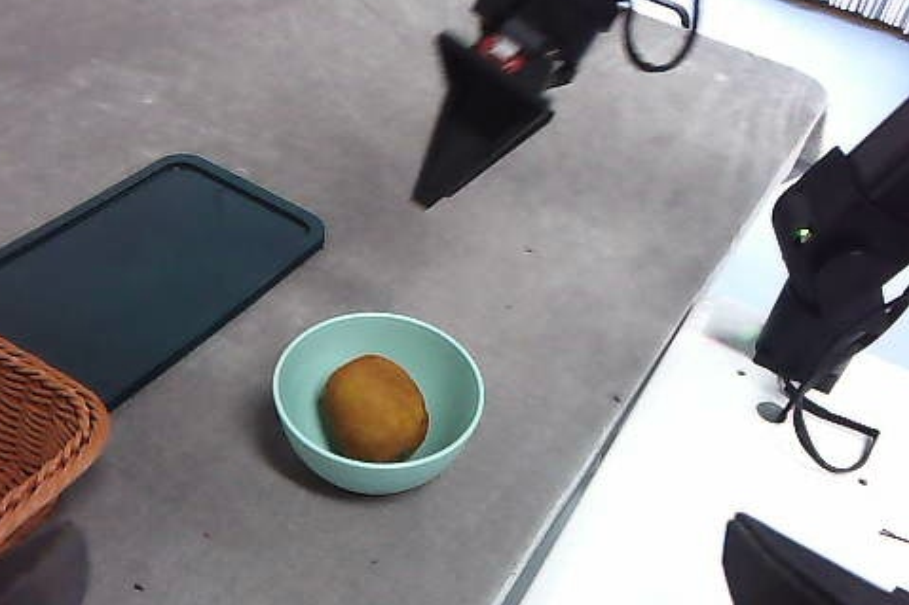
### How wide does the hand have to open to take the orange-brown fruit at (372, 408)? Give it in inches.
2.5 inches

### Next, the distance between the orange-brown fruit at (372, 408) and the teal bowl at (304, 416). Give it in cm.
4.8 centimeters

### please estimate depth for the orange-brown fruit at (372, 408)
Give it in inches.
19.3 inches

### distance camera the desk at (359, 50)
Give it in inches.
35.4 inches

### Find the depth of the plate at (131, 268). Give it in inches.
24.1 inches

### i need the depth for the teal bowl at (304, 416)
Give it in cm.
51.2 centimeters

